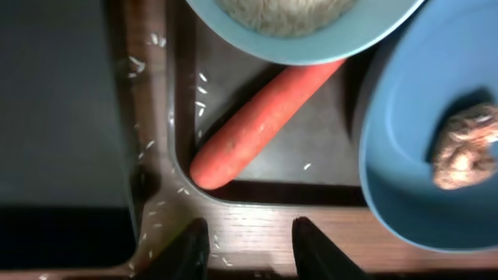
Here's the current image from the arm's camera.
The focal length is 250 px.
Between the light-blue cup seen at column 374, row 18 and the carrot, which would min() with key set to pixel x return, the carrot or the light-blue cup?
the carrot

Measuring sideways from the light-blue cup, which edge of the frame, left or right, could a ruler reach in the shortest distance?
right

